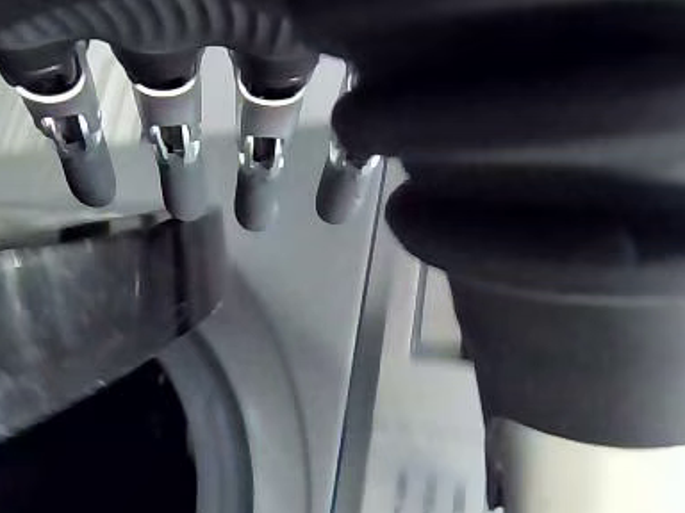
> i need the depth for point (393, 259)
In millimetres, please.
305mm.
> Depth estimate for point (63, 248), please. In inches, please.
4.2in.
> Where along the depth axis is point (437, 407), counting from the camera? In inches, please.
10.5in.
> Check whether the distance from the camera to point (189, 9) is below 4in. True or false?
True.
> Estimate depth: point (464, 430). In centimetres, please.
25.8cm.
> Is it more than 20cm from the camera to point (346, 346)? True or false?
True.
